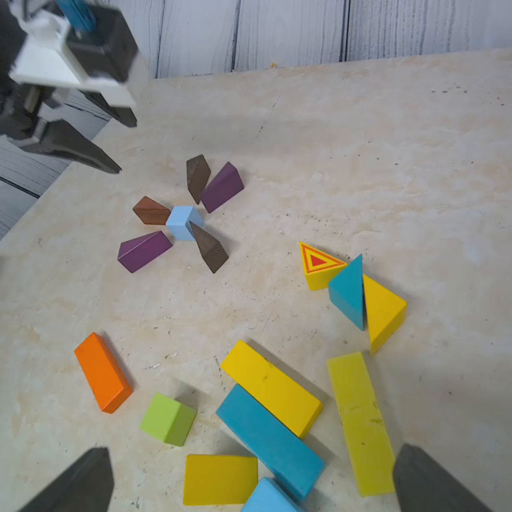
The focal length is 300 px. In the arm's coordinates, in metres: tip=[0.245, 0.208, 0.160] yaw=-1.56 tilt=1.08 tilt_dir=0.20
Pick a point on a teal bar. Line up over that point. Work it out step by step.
Teal bar: at (269, 446)
Spot straight below the gripper: (321, 477)
Error right in the picture ≈ -0.036 m
Error up in the picture ≈ 0.018 m
Picture right, in the arm's axes = (cos(yaw), sin(yaw)) = (cos(-1.56), sin(-1.56)) = (0.011, -1.000)
Picture up, in the arm's axes = (-sin(yaw), cos(yaw)) = (1.000, 0.011)
Move = error right × picture right + error up × picture up = -0.036 × (0.011, -1.000) + 0.018 × (1.000, 0.011) = (0.018, 0.036) m
New position = tip + move = (0.245, 0.208) + (0.018, 0.036) = (0.263, 0.244) m
Length of the move = √(0.018² + 0.036²) = 0.040 m
Lined up to begin with (within 0.02 m)? 0.040 ≥ 0.02, so no
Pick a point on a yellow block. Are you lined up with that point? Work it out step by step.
Yellow block: at (220, 477)
Spot straight below the gripper: (321, 477)
Error right in the picture ≈ -0.069 m
Error up in the picture ≈ 0.000 m
Picture right, in the arm's axes = (cos(yaw), sin(yaw)) = (cos(-1.56), sin(-1.56)) = (0.011, -1.000)
Picture up, in the arm's axes = (-sin(yaw), cos(yaw)) = (1.000, 0.011)
Move = error right × picture right + error up × picture up = -0.069 × (0.011, -1.000) + 0.000 × (1.000, 0.011) = (-0.001, 0.069) m
New position = tip + move = (0.245, 0.208) + (-0.001, 0.069) = (0.244, 0.277) m
Length of the move = √((-0.001)² + 0.069²) = 0.069 m
Lined up (within 0.02 m)? 0.069 ≥ 0.02, so no
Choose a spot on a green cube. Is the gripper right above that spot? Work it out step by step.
Green cube: at (168, 418)
Spot straight below the gripper: (321, 477)
Error right in the picture ≈ -0.115 m
Error up in the picture ≈ 0.037 m
Picture right, in the arm's axes = (cos(yaw), sin(yaw)) = (cos(-1.56), sin(-1.56)) = (0.011, -1.000)
Picture up, in the arm's axes = (-sin(yaw), cos(yaw)) = (1.000, 0.011)
Move = error right × picture right + error up × picture up = -0.115 × (0.011, -1.000) + 0.037 × (1.000, 0.011) = (0.036, 0.115) m
New position = tip + move = (0.245, 0.208) + (0.036, 0.115) = (0.281, 0.323) m
Length of the move = √(0.036² + 0.115²) = 0.121 m
Lined up (within 0.02 m)? 0.121 ≥ 0.02, so no
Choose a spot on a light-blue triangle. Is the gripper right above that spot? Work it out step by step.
Light-blue triangle: at (269, 510)
Spot straight below the gripper: (321, 477)
Error right in the picture ≈ -0.032 m
Error up in the picture ≈ -0.018 m
Picture right, in the arm's axes = (cos(yaw), sin(yaw)) = (cos(-1.56), sin(-1.56)) = (0.011, -1.000)
Picture up, in the arm's axes = (-sin(yaw), cos(yaw)) = (1.000, 0.011)
Move = error right × picture right + error up × picture up = -0.032 × (0.011, -1.000) + (-0.018) × (1.000, 0.011) = (-0.018, 0.032) m
New position = tip + move = (0.245, 0.208) + (-0.018, 0.032) = (0.227, 0.240) m
Length of the move = √((-0.018)² + 0.032²) = 0.037 m
Lined up (within 0.02 m)? 0.037 ≥ 0.02, so no
